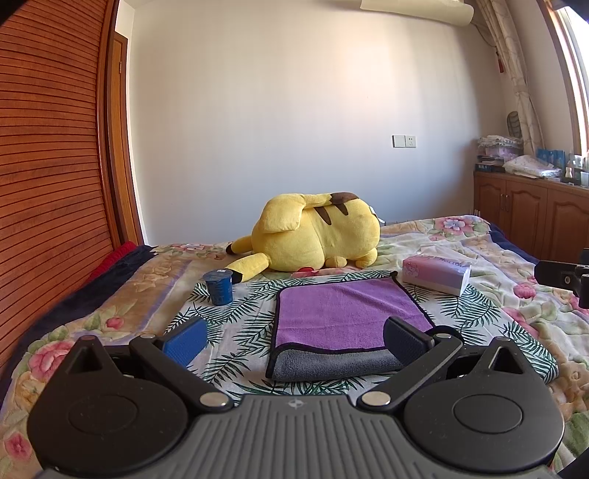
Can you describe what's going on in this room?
A black gripper reaches over a bed covered with floral and leaf-patterned fabrics. A purple cloth with a dark edge lies in the middle, with a yellow plush toy, a small blue container and a pink and white pack around it. Behind the bed are a plain pale wall and a wooden cabinet with things piled on top.
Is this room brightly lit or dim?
Brightly lit, with daylight
i wonder if the blue cup near (219,286) is wider than 12 cm
no
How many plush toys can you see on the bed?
There is one plush toy on the bed.
Give the 3D distance separating the blue cup near (219,286) and the purple towel near (346,313). Answer in cm. Reply in plain English.
The distance is about 27.2 cm.
